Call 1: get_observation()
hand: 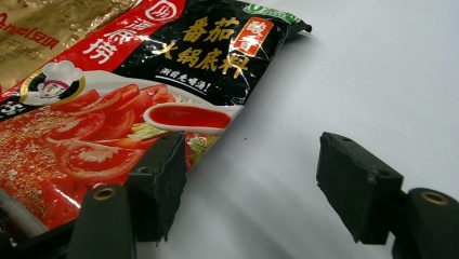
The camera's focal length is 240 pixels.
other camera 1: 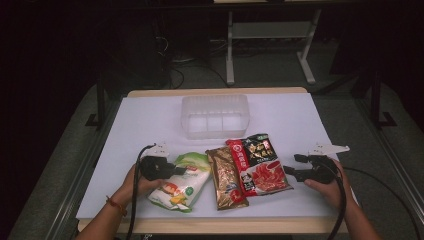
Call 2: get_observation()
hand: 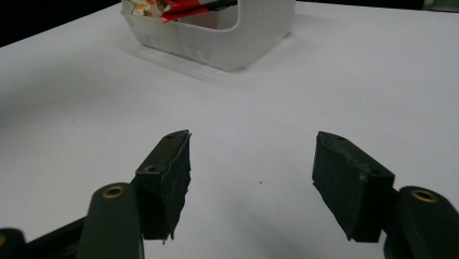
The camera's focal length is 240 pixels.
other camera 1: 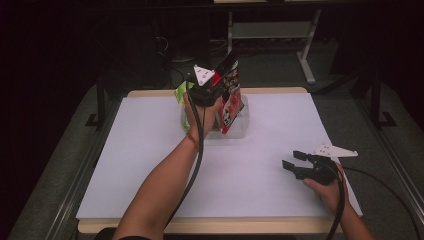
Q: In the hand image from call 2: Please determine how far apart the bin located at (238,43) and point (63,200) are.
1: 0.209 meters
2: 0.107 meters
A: 1
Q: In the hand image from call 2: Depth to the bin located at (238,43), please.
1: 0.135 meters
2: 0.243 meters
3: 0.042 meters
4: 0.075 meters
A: 2
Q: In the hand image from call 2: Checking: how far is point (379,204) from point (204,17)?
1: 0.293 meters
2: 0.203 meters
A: 1
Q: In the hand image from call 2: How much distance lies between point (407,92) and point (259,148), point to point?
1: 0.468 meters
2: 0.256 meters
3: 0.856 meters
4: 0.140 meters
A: 4
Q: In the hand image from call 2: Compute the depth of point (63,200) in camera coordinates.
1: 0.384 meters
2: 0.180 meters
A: 2
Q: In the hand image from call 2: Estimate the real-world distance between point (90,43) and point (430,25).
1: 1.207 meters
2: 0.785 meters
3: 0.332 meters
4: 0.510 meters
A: 4
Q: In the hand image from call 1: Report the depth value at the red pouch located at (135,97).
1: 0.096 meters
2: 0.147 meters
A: 2
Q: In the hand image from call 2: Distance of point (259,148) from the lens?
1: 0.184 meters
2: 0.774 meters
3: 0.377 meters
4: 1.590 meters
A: 1
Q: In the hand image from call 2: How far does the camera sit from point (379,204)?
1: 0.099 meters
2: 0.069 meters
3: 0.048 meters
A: 2
